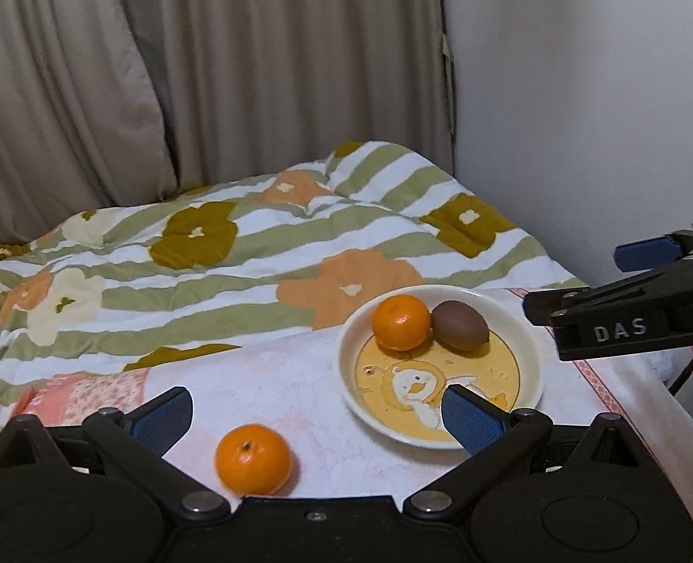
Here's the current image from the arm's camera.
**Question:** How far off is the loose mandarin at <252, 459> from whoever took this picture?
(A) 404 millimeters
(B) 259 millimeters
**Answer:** B

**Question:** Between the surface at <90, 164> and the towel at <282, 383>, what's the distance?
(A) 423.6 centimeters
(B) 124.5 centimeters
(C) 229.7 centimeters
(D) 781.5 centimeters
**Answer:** B

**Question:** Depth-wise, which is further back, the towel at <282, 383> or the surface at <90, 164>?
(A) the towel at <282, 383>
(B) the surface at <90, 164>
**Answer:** B

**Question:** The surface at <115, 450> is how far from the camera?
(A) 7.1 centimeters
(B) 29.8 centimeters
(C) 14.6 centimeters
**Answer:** A

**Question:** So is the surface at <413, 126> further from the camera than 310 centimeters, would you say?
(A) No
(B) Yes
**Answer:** A

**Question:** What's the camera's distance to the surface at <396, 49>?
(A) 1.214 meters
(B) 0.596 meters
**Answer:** A

